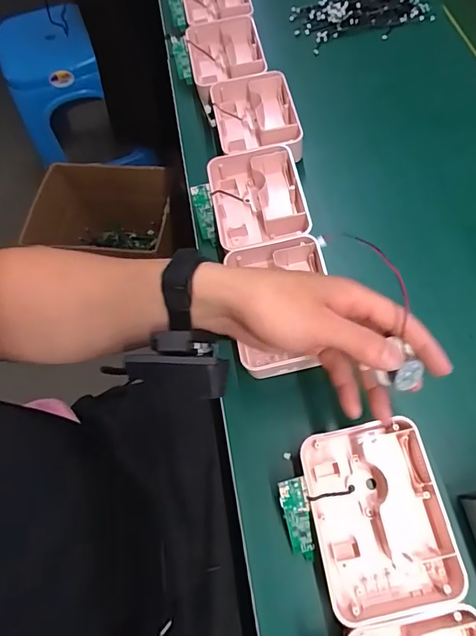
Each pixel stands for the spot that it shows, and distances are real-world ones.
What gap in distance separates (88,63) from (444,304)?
42.07 inches

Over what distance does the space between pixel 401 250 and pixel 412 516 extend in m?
0.291

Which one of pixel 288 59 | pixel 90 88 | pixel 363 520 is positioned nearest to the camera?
pixel 363 520

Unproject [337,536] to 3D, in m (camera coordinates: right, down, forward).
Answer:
(0.084, 0.176, 0.379)

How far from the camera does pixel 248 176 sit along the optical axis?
0.509m

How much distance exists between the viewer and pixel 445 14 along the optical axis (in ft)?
1.863

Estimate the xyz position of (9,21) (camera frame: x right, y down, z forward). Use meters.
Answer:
(-0.614, -0.800, 1.137)

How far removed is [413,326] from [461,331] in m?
0.223

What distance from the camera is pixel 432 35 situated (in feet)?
1.847

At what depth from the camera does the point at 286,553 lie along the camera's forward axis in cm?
40.2

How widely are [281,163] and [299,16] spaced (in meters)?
0.309

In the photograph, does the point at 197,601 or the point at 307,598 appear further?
the point at 197,601

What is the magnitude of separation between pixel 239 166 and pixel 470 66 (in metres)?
0.364

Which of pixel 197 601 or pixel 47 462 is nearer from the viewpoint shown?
pixel 47 462

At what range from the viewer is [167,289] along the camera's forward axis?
31.4cm

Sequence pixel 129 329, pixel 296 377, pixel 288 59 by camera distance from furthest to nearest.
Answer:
pixel 288 59
pixel 296 377
pixel 129 329

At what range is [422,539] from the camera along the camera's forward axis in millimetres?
369

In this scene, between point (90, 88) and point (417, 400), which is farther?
point (90, 88)

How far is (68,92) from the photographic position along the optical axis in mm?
1115

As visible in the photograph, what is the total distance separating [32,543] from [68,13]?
1302 mm

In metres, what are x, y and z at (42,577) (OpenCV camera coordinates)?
(-0.132, 0.174, 0.340)

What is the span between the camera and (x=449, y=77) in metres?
0.539

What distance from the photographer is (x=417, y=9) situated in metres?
0.580
